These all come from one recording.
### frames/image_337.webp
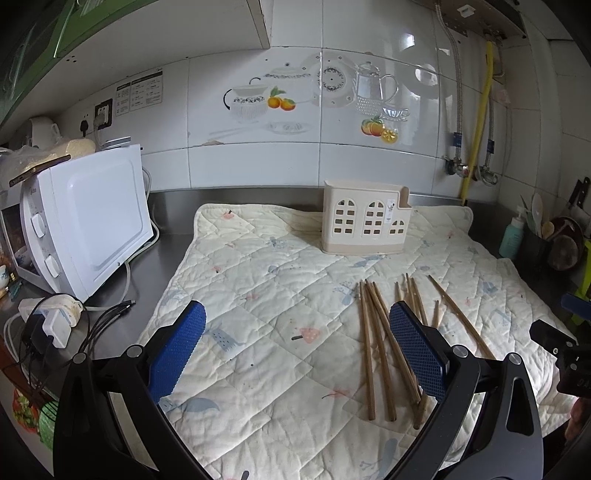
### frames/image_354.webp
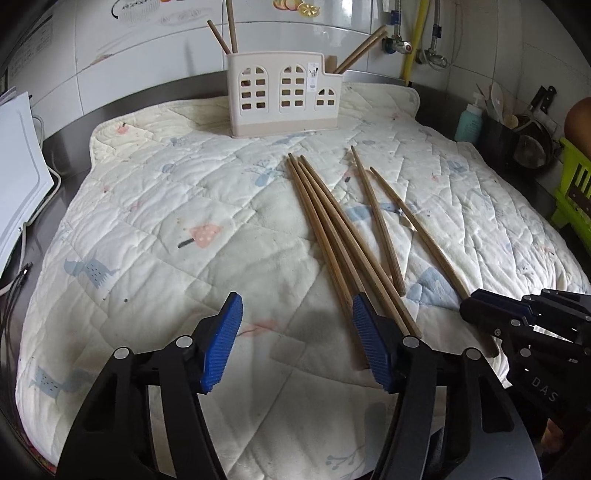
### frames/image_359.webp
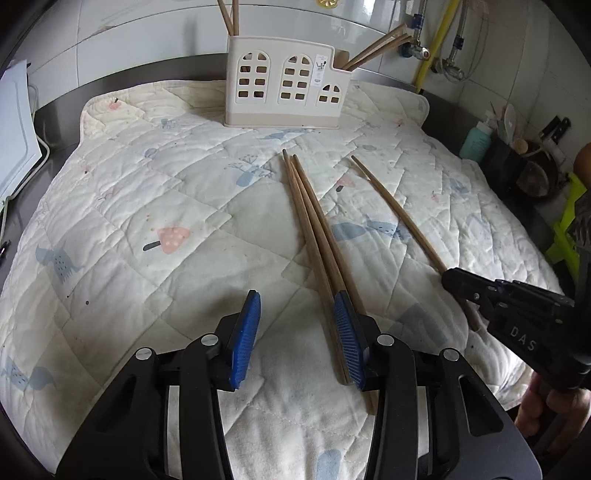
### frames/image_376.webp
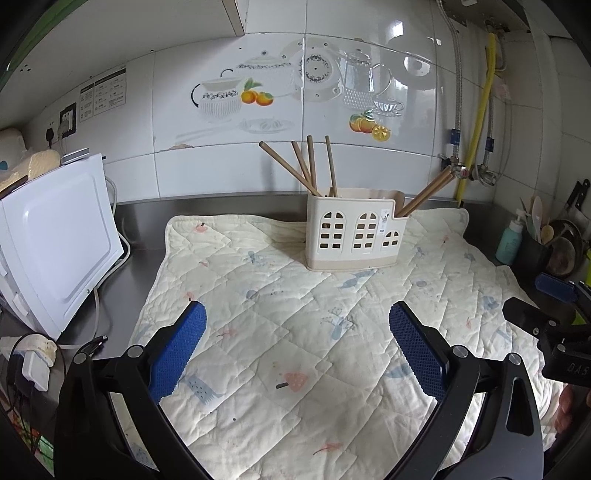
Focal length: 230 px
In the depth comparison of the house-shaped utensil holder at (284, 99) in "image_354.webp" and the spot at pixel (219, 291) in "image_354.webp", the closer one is the spot at pixel (219, 291) in "image_354.webp".
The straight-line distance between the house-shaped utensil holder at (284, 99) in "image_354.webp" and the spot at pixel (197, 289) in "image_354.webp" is twelve inches.
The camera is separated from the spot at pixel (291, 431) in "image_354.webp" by three inches.
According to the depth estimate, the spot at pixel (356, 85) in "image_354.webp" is sixteen inches from the camera.
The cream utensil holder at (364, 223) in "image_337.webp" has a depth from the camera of eighteen inches.
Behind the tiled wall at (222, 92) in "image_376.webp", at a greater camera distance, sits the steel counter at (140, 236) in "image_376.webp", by four inches.
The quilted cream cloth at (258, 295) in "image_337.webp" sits fourteen inches from the camera.
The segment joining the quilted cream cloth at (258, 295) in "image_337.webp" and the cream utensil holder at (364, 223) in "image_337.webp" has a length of ten inches.
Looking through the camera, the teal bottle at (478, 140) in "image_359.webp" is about fifteen inches away.
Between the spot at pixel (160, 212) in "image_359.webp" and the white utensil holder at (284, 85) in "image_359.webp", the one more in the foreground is the spot at pixel (160, 212) in "image_359.webp".
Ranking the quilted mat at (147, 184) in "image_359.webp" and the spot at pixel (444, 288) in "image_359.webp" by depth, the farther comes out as the quilted mat at (147, 184) in "image_359.webp".
